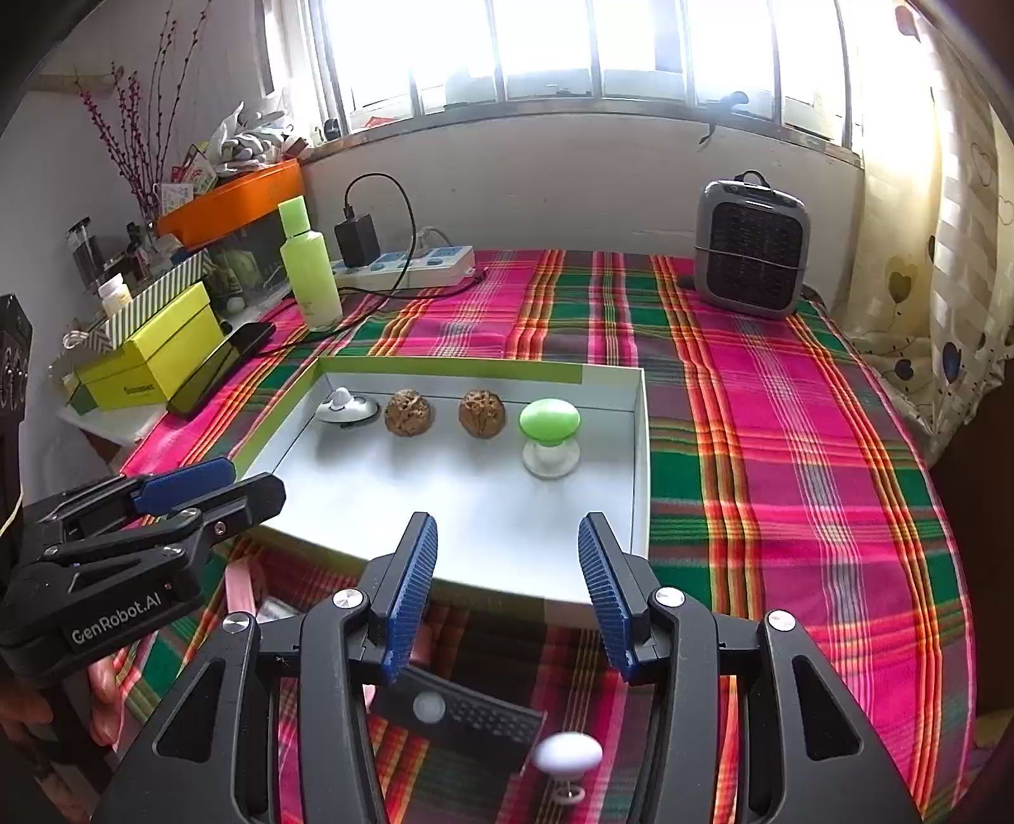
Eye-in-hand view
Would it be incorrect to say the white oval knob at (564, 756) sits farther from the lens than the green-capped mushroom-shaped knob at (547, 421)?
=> yes
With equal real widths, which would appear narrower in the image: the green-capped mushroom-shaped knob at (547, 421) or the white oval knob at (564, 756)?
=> the green-capped mushroom-shaped knob
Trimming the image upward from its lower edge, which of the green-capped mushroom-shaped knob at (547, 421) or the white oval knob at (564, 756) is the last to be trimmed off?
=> the green-capped mushroom-shaped knob
